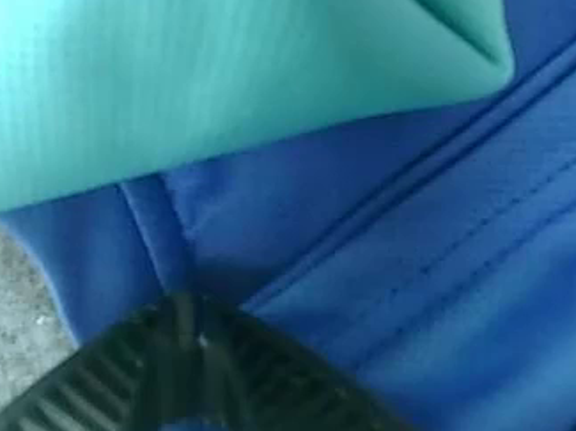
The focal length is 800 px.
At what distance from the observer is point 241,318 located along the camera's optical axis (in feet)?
0.387

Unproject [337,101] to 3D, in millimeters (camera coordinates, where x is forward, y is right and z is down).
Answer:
(98, 6, -14)

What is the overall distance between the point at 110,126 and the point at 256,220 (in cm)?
4.2

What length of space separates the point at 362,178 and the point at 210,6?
2.01 inches

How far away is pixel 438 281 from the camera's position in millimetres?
118

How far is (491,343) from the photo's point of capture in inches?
4.49

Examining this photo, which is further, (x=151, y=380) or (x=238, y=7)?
(x=151, y=380)

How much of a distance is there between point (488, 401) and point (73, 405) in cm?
5.5

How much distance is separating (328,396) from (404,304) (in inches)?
0.90

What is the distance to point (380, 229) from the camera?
0.395ft

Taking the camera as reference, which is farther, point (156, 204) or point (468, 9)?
point (156, 204)

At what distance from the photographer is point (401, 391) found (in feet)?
0.377

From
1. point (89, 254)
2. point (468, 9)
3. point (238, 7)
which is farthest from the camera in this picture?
point (89, 254)

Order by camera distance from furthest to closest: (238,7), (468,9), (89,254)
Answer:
(89,254), (468,9), (238,7)

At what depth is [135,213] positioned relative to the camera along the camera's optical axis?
5.10 inches

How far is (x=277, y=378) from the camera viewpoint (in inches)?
4.15

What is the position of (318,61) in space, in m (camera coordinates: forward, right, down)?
(0.090, 0.003, -0.017)

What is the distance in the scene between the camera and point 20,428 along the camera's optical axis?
93 mm

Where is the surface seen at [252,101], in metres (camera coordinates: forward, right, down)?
(0.092, -0.004, -0.013)

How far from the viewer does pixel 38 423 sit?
0.309 ft

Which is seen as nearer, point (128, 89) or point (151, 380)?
point (128, 89)

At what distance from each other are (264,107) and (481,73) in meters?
0.032

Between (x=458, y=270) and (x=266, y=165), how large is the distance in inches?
1.30
